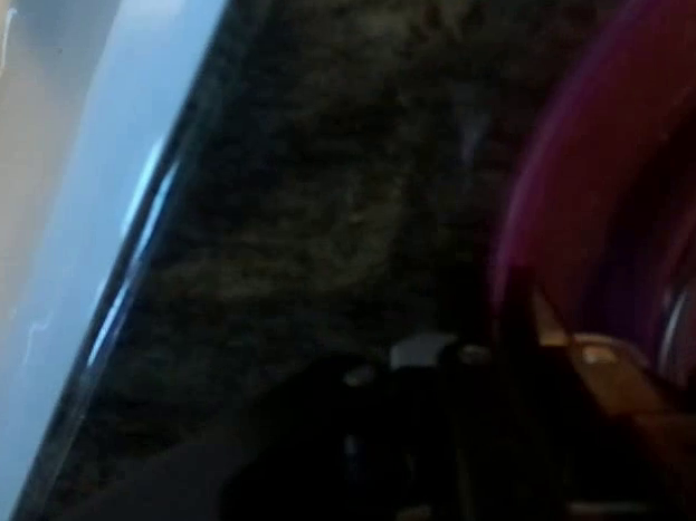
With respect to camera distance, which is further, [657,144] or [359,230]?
[359,230]

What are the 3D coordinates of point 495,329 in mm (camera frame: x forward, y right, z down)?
(147, 26, 12)

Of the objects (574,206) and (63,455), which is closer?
(574,206)

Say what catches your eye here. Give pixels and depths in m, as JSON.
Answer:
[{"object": "purple dish", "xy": [622, 105], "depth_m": 0.150}]

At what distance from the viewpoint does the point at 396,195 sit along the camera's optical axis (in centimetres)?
16.9

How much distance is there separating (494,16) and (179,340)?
0.10 meters

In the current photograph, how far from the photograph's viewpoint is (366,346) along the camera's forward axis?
7.44 inches

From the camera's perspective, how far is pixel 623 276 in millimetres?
156

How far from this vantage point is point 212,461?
0.10 meters

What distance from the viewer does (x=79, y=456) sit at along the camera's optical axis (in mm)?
201

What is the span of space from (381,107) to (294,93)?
0.02m

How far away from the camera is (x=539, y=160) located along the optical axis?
154 millimetres

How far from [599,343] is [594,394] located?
1.8 centimetres

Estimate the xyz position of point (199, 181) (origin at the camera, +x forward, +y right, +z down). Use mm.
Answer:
(165, -30, -16)

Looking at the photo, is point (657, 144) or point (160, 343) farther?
point (160, 343)

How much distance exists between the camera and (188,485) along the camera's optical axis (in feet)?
0.32

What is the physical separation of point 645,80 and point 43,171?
290mm

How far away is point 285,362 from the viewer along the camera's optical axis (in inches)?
7.47
